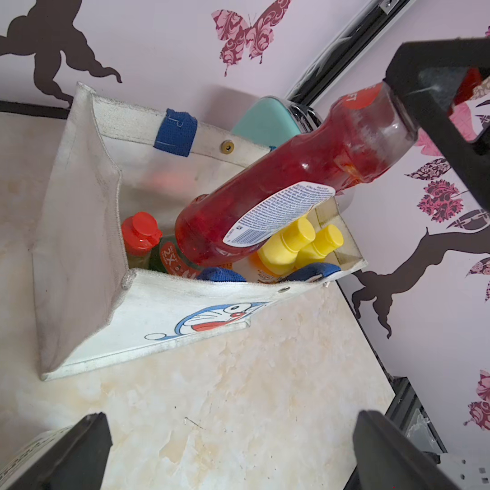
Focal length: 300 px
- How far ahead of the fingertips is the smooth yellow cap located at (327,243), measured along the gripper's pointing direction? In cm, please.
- 25.9 cm
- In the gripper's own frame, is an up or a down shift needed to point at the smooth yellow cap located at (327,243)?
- down
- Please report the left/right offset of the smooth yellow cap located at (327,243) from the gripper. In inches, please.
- right by 4.5 in
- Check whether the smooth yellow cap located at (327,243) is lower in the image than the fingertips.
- no
